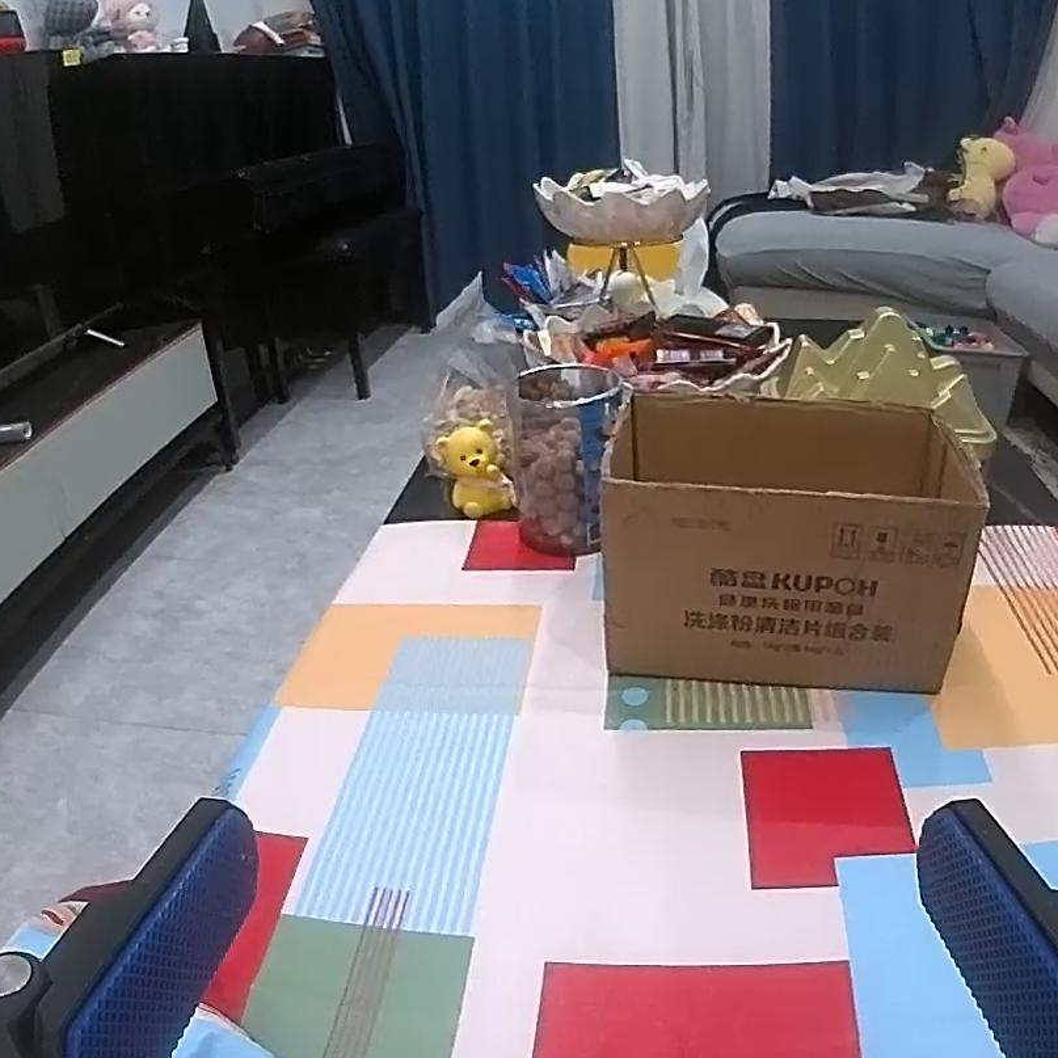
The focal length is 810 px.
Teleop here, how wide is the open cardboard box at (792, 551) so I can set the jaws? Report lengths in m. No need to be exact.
0.23

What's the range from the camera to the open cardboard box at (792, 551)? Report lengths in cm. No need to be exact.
47

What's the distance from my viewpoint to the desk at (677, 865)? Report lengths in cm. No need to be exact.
42

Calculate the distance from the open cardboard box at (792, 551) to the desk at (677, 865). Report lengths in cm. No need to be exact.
19

